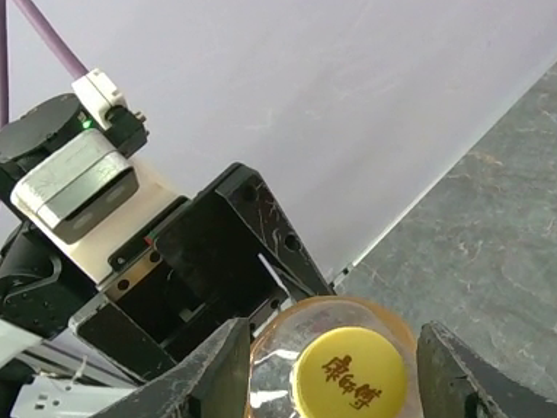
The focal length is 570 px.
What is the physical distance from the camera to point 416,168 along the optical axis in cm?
82.0

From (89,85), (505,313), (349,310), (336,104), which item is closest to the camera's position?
(349,310)

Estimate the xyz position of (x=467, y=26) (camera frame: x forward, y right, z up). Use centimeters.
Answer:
(73.8, 24.6, 23.5)

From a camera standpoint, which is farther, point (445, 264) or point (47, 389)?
point (445, 264)

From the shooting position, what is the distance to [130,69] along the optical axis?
69.6 cm

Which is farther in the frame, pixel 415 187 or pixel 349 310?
pixel 415 187

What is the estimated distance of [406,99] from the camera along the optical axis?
0.769 m

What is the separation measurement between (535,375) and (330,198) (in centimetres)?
41.0

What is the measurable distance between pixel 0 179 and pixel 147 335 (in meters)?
0.131

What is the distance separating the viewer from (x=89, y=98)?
26.1cm

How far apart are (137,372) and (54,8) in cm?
51.2

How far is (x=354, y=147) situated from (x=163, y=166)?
25.4 centimetres

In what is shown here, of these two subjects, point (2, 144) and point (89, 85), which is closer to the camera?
point (89, 85)

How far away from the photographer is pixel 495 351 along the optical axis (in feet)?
1.719

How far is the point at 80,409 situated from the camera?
0.535 meters

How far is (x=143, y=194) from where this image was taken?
0.285m

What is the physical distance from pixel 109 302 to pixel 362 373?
152 mm

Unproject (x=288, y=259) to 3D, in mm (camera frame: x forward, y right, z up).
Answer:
(288, 6, -26)

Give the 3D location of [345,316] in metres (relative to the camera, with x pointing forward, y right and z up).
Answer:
(0.194, 0.023, -0.037)

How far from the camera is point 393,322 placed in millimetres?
198

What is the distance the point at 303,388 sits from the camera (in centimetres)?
14.6

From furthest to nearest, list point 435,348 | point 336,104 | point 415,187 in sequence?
1. point 415,187
2. point 336,104
3. point 435,348

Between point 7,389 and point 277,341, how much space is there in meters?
0.446
